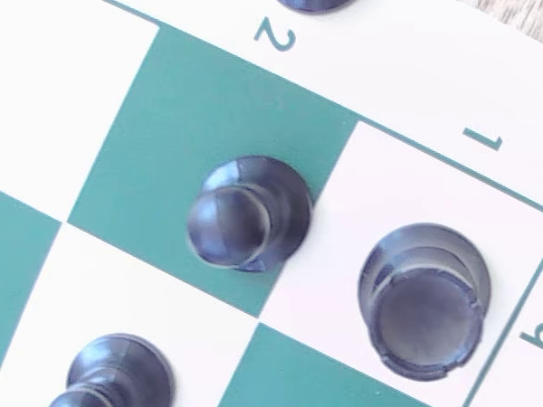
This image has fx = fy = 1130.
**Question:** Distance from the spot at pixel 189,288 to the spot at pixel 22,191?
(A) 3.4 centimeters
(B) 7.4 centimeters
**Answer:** (A) 3.4 centimeters

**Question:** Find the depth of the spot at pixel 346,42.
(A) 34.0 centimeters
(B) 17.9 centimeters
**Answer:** (B) 17.9 centimeters

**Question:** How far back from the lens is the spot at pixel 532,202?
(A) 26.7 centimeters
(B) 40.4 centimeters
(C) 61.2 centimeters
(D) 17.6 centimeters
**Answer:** (D) 17.6 centimeters

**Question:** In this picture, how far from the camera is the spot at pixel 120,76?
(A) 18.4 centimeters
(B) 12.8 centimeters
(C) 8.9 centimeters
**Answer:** (A) 18.4 centimeters

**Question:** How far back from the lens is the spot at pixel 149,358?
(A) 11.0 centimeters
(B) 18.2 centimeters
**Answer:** (B) 18.2 centimeters

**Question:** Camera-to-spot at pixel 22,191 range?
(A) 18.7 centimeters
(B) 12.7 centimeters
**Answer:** (A) 18.7 centimeters

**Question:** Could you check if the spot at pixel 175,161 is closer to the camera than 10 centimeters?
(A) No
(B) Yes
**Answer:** (A) No

